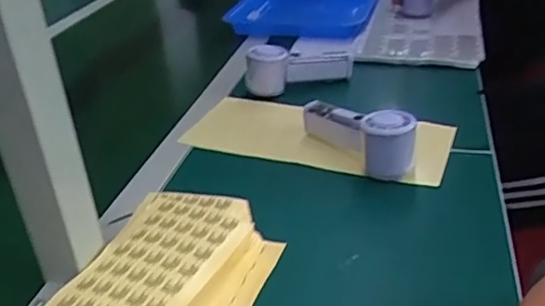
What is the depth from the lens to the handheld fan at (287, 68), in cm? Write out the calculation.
Opposite edges: (245, 71), (351, 70)
True size across the view ~ 15.1 cm
Size in pixels = sqrt((351 - 245)**2 + (71 - 70)**2) = 106 px
Focal length ~ 580 px
Distance = focal length * true size / size in pixels = 580 * 15.1 / 106 = 82.6 cm
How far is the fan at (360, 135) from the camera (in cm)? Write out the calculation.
Opposite edges: (304, 129), (415, 142)
True size across the view ~ 12.6 cm
Size in pixels = sqrt((415 - 304)**2 + (142 - 129)**2) = 112 px
Distance = focal length * true size / size in pixels = 580 * 12.6 / 112 = 65.2 cm
